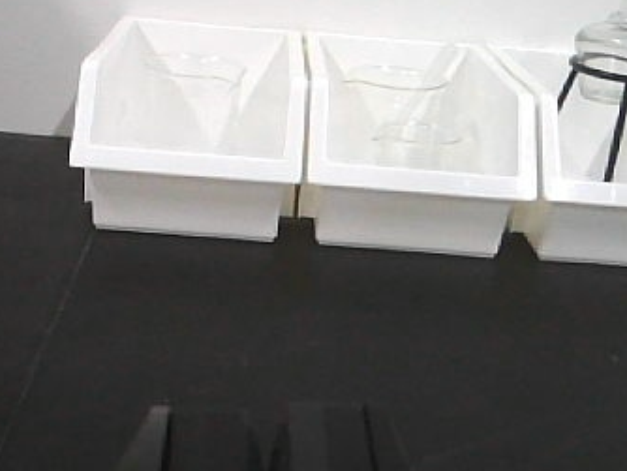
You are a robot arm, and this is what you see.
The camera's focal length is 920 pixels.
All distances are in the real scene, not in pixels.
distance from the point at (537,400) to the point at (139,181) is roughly 0.291 m
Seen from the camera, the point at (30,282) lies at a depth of 0.555 m.
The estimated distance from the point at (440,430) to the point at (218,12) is 0.462 m.
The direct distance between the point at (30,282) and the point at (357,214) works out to 0.222 m.
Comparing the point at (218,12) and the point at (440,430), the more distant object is the point at (218,12).
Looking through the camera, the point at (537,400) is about 0.492 m away.
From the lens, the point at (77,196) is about 0.688 m away.
